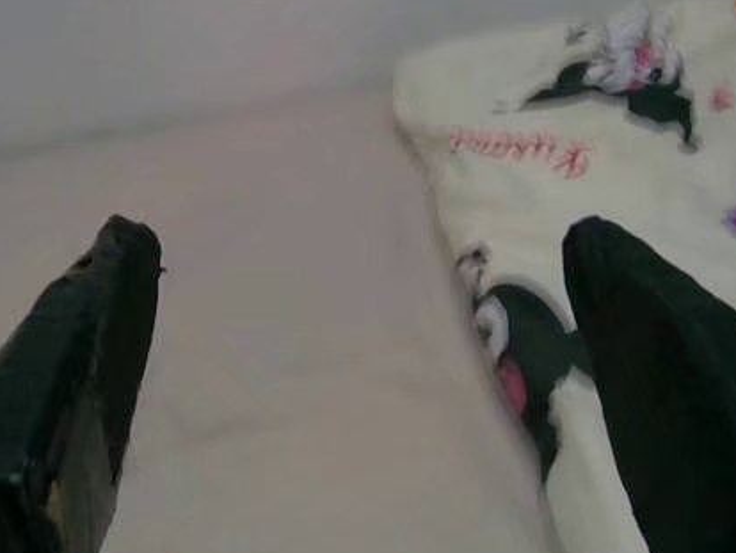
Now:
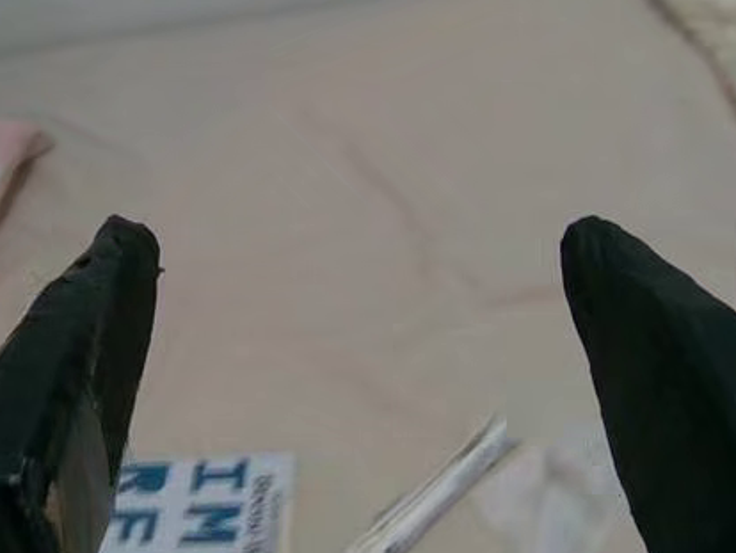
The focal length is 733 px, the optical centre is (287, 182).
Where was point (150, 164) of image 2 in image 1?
out of view
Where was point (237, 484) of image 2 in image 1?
out of view
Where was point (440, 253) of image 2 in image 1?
[155, 388]
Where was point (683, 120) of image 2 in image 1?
[393, 240]
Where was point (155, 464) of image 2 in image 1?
out of view
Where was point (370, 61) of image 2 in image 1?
[139, 191]
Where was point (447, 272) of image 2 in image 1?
[156, 408]
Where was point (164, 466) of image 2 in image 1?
out of view
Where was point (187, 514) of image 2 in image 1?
out of view
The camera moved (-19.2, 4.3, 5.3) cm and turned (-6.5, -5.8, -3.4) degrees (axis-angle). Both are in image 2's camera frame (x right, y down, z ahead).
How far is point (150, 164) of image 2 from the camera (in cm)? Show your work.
Same point in image 1: out of view, so can't triangulate
Depth ≈ 82.7 cm
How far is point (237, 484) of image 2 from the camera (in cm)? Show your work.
Same point in image 1: out of view, so can't triangulate
Depth ≈ 49.9 cm
